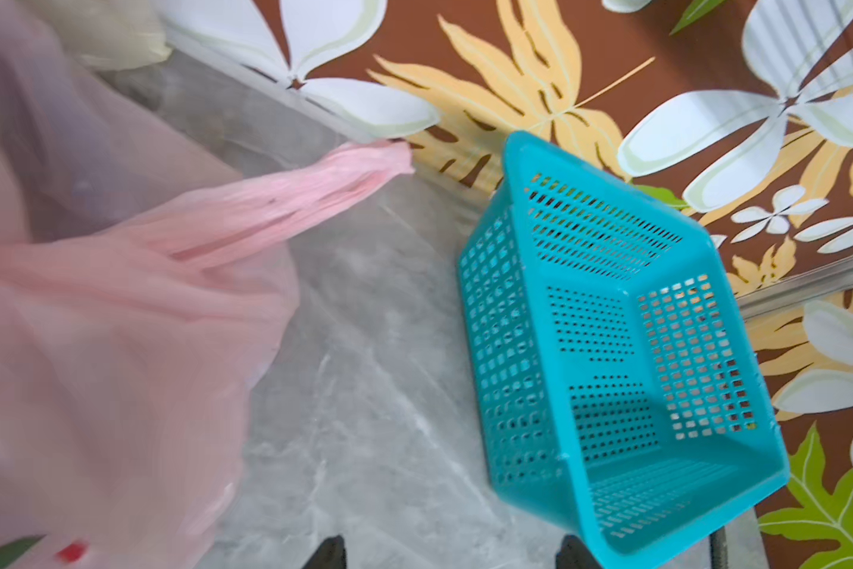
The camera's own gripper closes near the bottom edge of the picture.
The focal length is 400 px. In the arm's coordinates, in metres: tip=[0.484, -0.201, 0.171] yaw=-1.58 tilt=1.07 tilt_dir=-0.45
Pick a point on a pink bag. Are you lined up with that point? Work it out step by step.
Pink bag: pixel (66, 353)
Going straight down, the gripper lands at: (267, 549)
Offset right in the image ≈ -0.085 m
Offset up in the image ≈ 0.045 m
Image right, in the arm's axes = (cos(yaw), sin(yaw)) = (cos(-1.58), sin(-1.58)) = (-0.009, -1.000)
Image up, in the arm's axes = (-sin(yaw), cos(yaw)) = (1.000, -0.009)
Move = offset right · image right + offset up · image up = -0.085 · (-0.009, -1.000) + 0.045 · (1.000, -0.009) = (0.046, 0.085) m
Target = tip + move = (0.484, -0.201) + (0.046, 0.085) = (0.530, -0.116) m
Distance to move = √(0.046² + 0.085²) = 0.097 m
Lined up (within 0.02 m)? 0.097 ≥ 0.02, so no
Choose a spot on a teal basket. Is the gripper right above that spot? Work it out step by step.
Teal basket: pixel (622, 353)
Going straight down, the gripper lands at: (267, 549)
Offset right in the image ≈ 0.361 m
Offset up in the image ≈ 0.186 m
Image right, in the arm's axes = (cos(yaw), sin(yaw)) = (cos(-1.58), sin(-1.58)) = (-0.009, -1.000)
Image up, in the arm's axes = (-sin(yaw), cos(yaw)) = (1.000, -0.009)
Move = offset right · image right + offset up · image up = 0.361 · (-0.009, -1.000) + 0.186 · (1.000, -0.009) = (0.183, -0.363) m
Target = tip + move = (0.484, -0.201) + (0.183, -0.363) = (0.667, -0.564) m
Distance to move = √(0.183² + (-0.363)²) = 0.407 m
Lined up (within 0.02 m)? 0.407 ≥ 0.02, so no
